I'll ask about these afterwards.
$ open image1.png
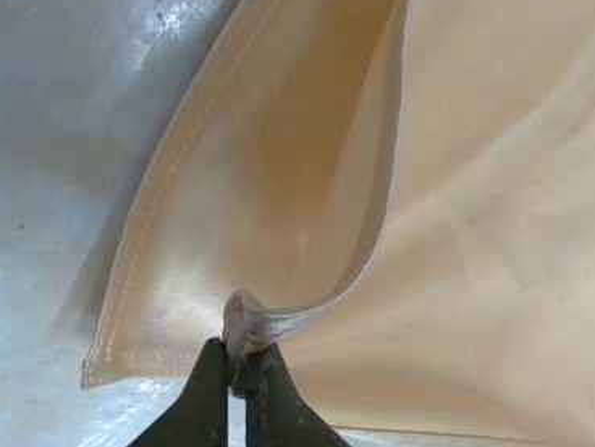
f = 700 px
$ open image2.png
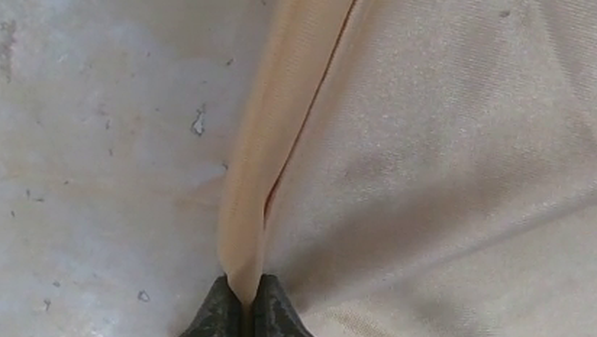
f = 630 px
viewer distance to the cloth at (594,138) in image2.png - 0.15 m
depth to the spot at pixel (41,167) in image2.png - 0.13 m
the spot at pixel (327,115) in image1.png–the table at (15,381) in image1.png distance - 0.10 m
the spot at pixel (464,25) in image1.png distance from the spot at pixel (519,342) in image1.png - 0.14 m
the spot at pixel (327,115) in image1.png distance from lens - 0.16 m
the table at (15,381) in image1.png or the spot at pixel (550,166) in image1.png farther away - the spot at pixel (550,166) in image1.png
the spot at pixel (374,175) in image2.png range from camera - 0.14 m
